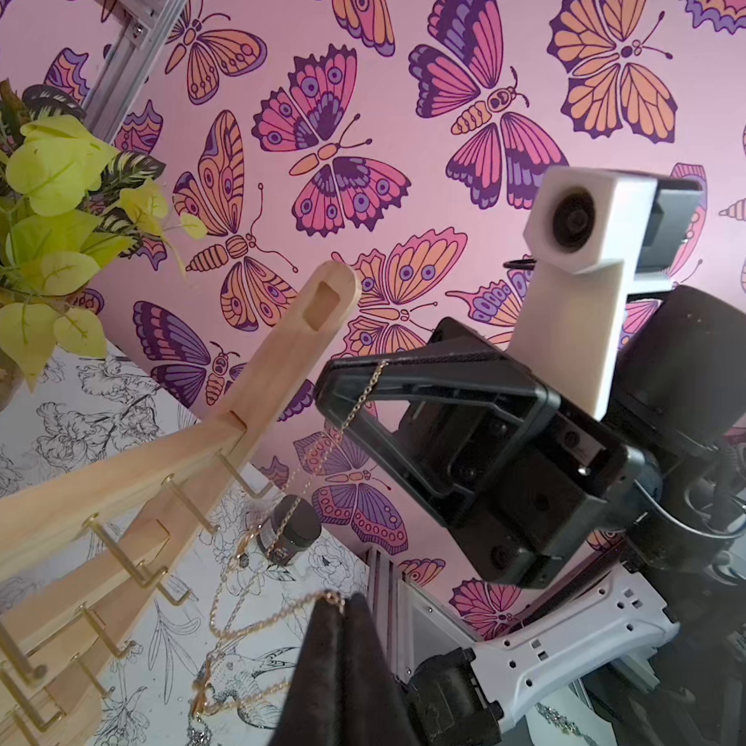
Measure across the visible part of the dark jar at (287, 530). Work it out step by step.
Real size ≈ 6.3 cm
Opposite edges: (271, 514), (305, 548)
Size in the image = √((305 − 271)² + (548 − 514)²) = 48 px
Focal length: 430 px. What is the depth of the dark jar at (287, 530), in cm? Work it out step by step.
Depth = focal length × real size / size in the image = 430 × 6.3 / 48 = 56.4 cm
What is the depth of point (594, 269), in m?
0.151
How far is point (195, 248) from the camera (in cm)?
67.1
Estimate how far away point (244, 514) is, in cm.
60.4
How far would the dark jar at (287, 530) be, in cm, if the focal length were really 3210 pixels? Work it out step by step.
Depth = focal length × real size / size in the image = 3210 × 6.3 / 48 = 421.3 cm
